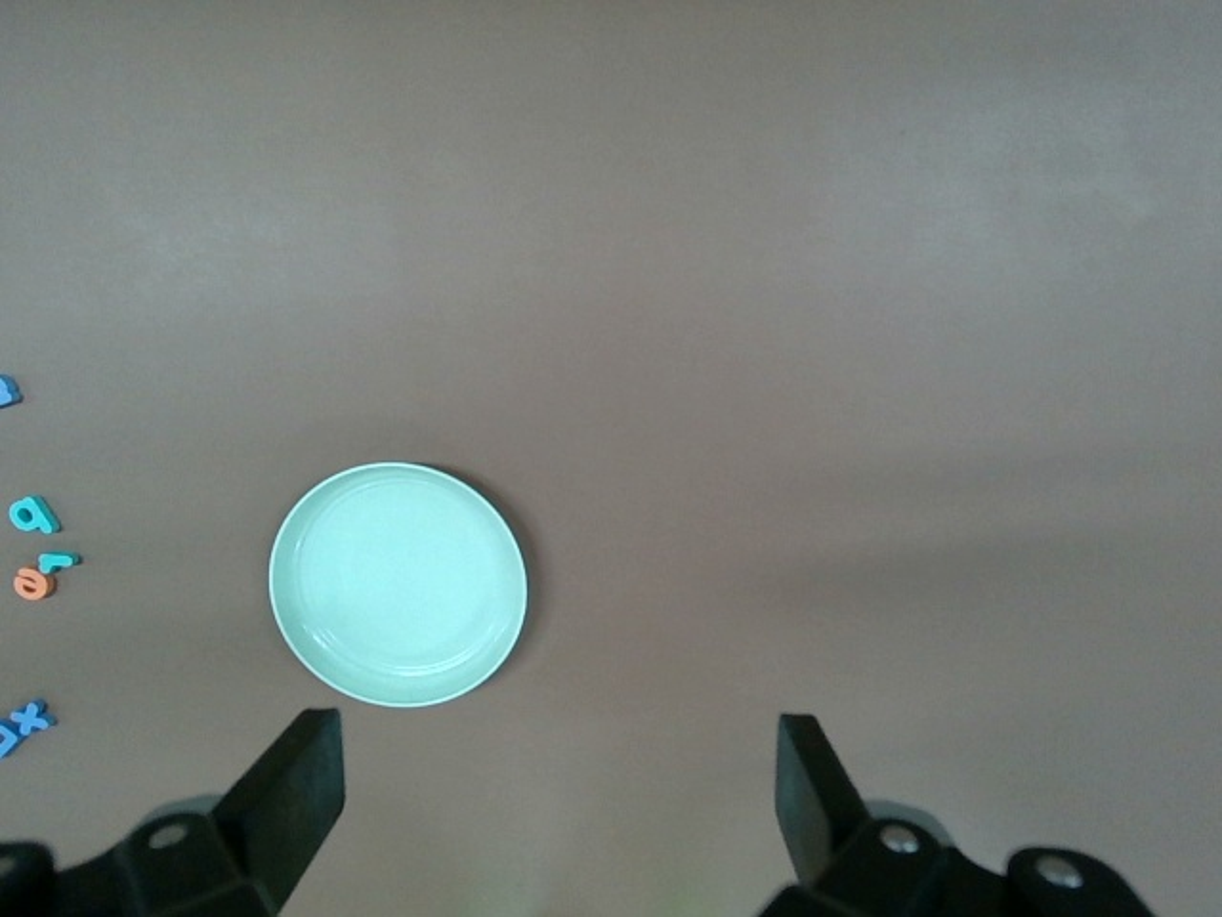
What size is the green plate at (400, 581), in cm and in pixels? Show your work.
Real size ≈ 19.9 cm
Opposite edges: (270, 585), (527, 585)
Size in pixels = 527 − 270 = 257 px
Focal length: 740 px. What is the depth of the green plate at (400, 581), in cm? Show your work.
Distance from the camera = focal length × real size / size in pixels = 740 × 19.9 / 257 = 57.3 cm
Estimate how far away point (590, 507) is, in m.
0.586
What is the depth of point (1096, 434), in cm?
58.4
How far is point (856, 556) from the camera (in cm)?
59.9
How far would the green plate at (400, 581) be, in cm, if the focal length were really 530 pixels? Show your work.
Distance from the camera = focal length × real size / size in pixels = 530 × 19.9 / 257 = 41.0 cm
